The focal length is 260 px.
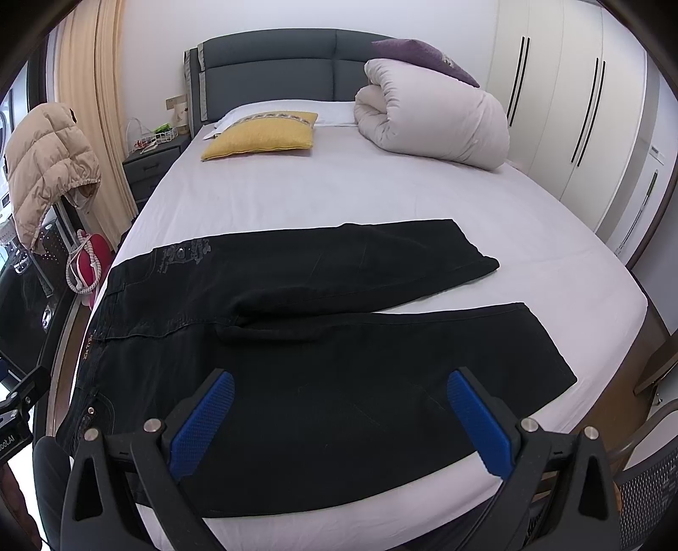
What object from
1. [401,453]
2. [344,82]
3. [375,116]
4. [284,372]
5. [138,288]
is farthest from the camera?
[344,82]

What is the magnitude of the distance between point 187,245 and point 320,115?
1.25 metres

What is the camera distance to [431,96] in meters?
0.75

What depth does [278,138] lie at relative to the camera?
83.0cm

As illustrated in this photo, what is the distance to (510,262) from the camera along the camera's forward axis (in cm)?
49.2

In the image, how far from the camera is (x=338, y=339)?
0.33m

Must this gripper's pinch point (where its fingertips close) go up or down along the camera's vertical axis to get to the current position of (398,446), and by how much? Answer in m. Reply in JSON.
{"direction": "down", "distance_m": 0.124}

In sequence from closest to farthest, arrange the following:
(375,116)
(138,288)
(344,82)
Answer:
(138,288) < (375,116) < (344,82)

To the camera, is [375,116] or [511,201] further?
[375,116]

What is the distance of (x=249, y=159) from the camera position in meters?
0.80

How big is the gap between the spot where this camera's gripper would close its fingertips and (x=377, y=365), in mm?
188

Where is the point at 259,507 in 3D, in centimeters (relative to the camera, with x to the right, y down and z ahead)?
(-7.6, 20.6, 17.9)

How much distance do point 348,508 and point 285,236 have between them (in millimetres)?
438

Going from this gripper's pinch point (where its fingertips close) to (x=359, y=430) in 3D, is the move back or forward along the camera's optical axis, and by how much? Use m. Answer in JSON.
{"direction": "forward", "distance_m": 0.118}

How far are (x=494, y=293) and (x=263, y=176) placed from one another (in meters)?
0.67

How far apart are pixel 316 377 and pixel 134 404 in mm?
244

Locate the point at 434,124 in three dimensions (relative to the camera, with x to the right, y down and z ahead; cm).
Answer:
(37.0, -66.0, 81.5)

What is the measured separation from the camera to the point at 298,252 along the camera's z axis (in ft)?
1.45

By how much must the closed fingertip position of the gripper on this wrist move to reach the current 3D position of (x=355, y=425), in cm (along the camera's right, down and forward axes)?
(1.6, 10.3, 12.3)

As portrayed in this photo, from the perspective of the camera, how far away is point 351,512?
187 mm

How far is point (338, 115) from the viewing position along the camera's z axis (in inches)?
49.84

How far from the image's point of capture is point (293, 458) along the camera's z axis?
0.725ft

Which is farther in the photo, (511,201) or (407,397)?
(511,201)

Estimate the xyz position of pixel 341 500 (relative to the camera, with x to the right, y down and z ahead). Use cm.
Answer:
(0.2, 20.0, 19.4)

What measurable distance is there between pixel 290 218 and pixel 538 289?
55.6 centimetres

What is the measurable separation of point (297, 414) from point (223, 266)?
0.28 m

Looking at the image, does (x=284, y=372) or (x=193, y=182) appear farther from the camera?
(x=193, y=182)
